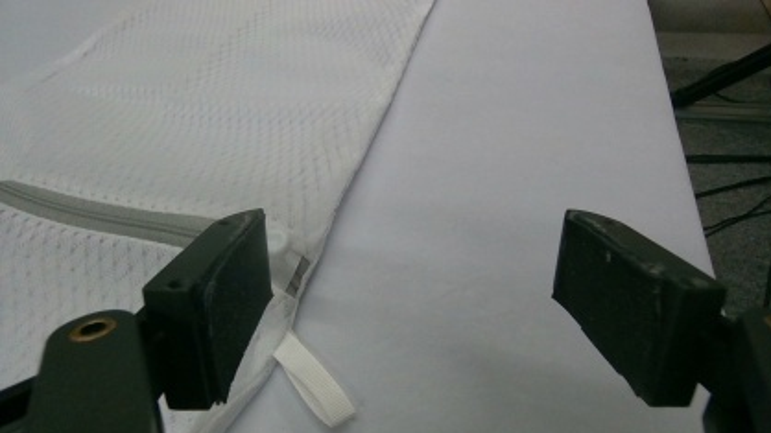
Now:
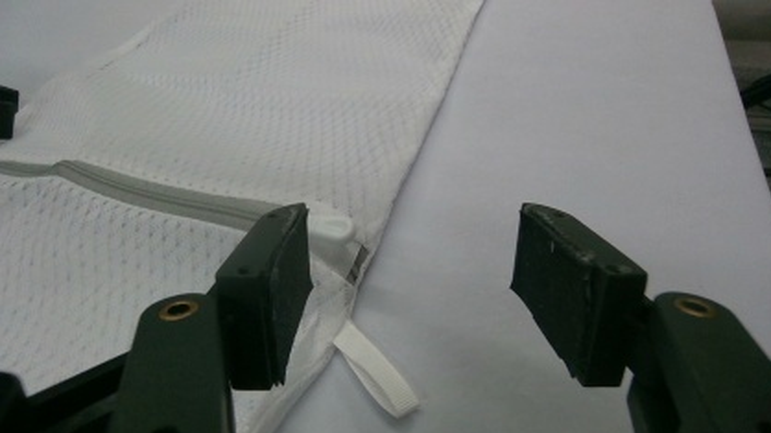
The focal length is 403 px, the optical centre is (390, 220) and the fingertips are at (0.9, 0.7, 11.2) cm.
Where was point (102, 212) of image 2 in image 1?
[35, 234]
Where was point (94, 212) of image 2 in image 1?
[27, 235]
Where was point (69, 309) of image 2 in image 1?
[4, 336]
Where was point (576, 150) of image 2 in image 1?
[519, 151]
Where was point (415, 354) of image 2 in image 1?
[355, 362]
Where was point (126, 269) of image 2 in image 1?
[62, 292]
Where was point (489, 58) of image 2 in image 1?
[436, 61]
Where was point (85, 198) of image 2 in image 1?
[18, 219]
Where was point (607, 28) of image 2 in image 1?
[551, 29]
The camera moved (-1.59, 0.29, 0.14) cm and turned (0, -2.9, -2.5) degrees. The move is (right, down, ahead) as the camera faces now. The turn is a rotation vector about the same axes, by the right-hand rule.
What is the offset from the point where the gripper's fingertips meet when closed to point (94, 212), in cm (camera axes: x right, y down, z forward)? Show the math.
Match in image 1: (27, 235)
Lens distortion: small
With the camera's turn undone = (27, 235) rotated by (0, 2.9, 2.5) degrees = (62, 220)
Parallax in x = 62 - 94 = -32 px
Pixels from centre = 62 - 390 = -328 px
Depth = (focal length * move right - pixels from centre * move ahead) / parallax = (403 * (-1.59) - (-328) * 0.14) / (-32) = (-640.77 - (-45.92)) / (-32) = -594.85 / (-32) = 18.6 cm
Right of the camera = (x - centre x) * depth / focal length = (94 - 390) * 18.6 / 403 = -13.7 cm
Down from the camera = (y - centre y) * depth / focal length = (212 - 220) * 18.6 / 403 = -0.4 cm
Offset = (right, down, depth) - fingertips = (-13.7, -0.4, 18.6) - (0.9, 0.7, 11.2) = (-14.6, -1.1, 7.4) cm
If I closed now, would that point be between the fingertips? no
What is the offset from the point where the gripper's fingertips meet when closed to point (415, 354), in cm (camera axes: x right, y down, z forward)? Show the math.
Match in image 1: (355, 362)
Lens distortion: small
With the camera's turn undone = (355, 362) rotated by (0, 2.9, 2.5) degrees = (369, 360)
Parallax in x = 369 - 415 = -46 px
Pixels from centre = 369 - 390 = -21 px
Depth = (focal length * move right - pixels from centre * move ahead) / parallax = (403 * (-1.59) - (-21) * 0.14) / (-46) = (-640.77 - (-2.94)) / (-46) = -637.83 / (-46) = 13.9 cm
Right of the camera = (x - centre x) * depth / focal length = (415 - 390) * 13.9 / 403 = 0.9 cm
Down from the camera = (y - centre y) * depth / focal length = (354 - 220) * 13.9 / 403 = 4.6 cm
Offset = (right, down, depth) - fingertips = (0.9, 4.6, 13.9) - (0.9, 0.7, 11.2) = (0.0, 3.9, 2.7) cm
If I closed now, would that point be between the fingertips? no
